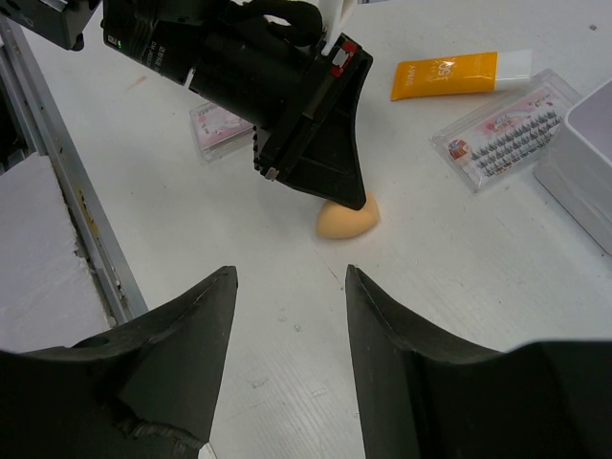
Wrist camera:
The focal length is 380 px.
<question>After mirroring the image top-to-bottom, is the orange white-capped tube on the left or right side?</question>
<answer>right</answer>
<question>If the arm picks up the tan egg-shaped sponge and sets it down on the orange white-capped tube, is its sideways motion in the image leftward?</question>
<answer>no</answer>
<question>If the camera rolled a full turn around its lens axis, which side of the image would the white box near (575,169) be on, right or left?</question>
<answer>right</answer>
